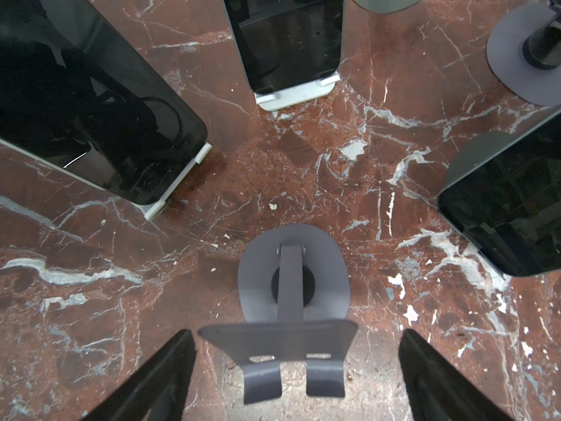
Depth reading at the spot at pixel (425, 375)? Roughly is fine.

72 mm

What's the distance from my viewpoint to the spot at pixel (26, 205)? Roughly is fine.

210 mm

Which of the spot at pixel (369, 372) and the spot at pixel (354, 26) is at the greater distance from the camera?

the spot at pixel (354, 26)

